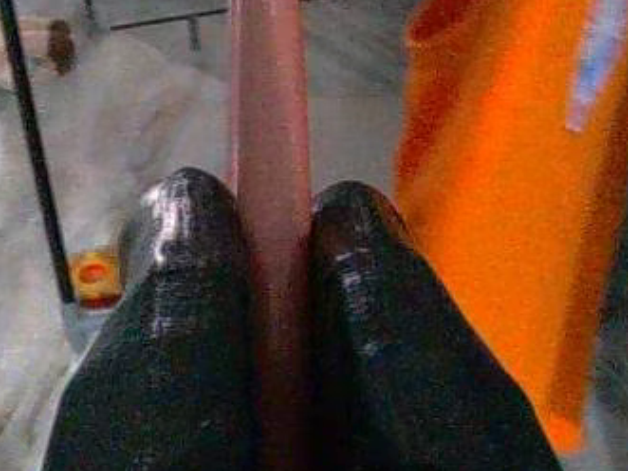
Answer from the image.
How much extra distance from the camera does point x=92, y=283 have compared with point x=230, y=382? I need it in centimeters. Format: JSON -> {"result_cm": 81.2}
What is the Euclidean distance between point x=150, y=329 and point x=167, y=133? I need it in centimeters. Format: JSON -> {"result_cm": 104.2}
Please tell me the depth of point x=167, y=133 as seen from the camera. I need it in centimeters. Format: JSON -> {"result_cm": 107.7}
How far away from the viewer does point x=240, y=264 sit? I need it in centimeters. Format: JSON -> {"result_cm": 7.5}
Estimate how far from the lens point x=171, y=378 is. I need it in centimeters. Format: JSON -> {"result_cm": 6.0}
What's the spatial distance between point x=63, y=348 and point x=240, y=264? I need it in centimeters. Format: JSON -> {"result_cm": 82.7}
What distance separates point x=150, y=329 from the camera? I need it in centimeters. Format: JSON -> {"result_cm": 6.4}
